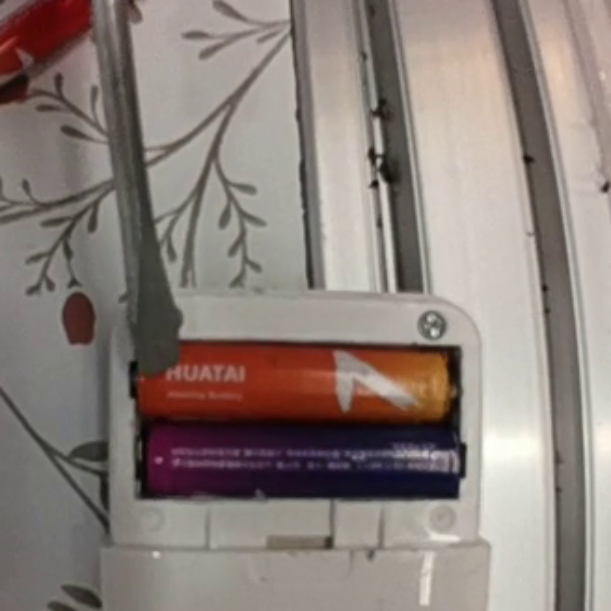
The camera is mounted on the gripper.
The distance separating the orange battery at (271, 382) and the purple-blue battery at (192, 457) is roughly 0.6 in.
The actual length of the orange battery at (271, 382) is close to 1.7 in.
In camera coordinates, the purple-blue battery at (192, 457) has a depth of 3.3 in.
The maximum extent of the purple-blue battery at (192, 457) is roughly 1.7 in.
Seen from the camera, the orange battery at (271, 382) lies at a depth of 3.3 in.
